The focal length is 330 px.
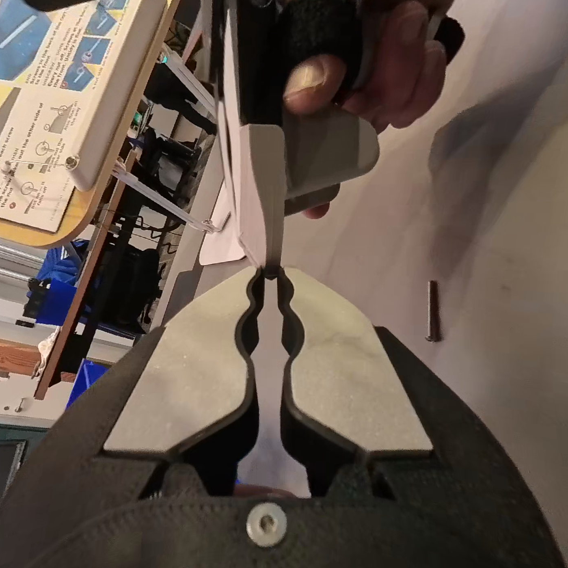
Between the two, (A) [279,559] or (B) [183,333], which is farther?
(B) [183,333]

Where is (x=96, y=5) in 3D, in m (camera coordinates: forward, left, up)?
(0.346, 0.197, 0.289)

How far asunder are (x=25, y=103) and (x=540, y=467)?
18.84 inches

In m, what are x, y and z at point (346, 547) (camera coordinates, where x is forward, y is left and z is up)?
(0.045, -0.009, -0.038)

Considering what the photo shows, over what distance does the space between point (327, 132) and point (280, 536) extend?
0.130 metres

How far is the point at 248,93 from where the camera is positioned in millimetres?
112

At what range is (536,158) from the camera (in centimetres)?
15.2

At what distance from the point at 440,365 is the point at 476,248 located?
5.7 centimetres

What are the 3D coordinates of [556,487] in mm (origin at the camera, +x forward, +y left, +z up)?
(108, -88, -67)

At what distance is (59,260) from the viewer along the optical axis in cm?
216.1

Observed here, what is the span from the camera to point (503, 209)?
0.510ft

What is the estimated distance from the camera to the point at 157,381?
75mm

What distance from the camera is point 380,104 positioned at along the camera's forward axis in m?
0.158

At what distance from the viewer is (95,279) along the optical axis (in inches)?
69.15

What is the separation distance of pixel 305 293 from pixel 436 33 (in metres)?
0.150

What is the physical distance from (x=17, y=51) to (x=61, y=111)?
0.104 m

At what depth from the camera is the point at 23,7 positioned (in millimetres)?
362

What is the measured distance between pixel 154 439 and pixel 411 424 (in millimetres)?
52

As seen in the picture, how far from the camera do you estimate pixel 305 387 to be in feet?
0.246
